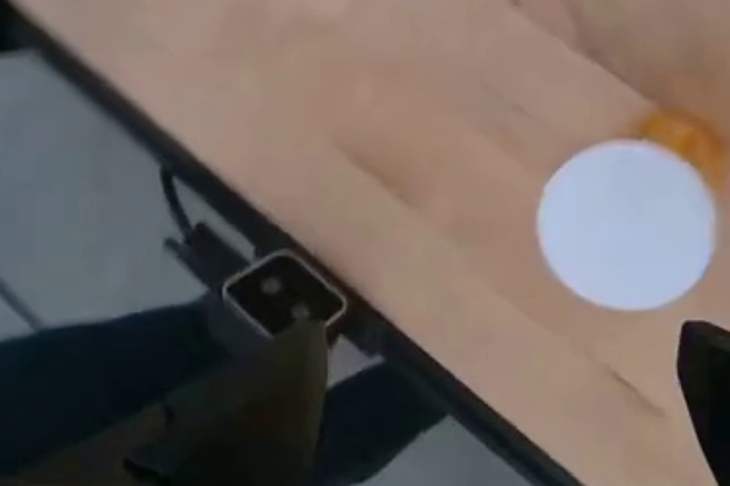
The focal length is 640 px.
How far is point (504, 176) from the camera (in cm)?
24.2
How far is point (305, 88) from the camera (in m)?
0.270
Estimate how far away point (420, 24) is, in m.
0.236
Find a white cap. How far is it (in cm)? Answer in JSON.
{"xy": [625, 211], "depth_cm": 15.6}
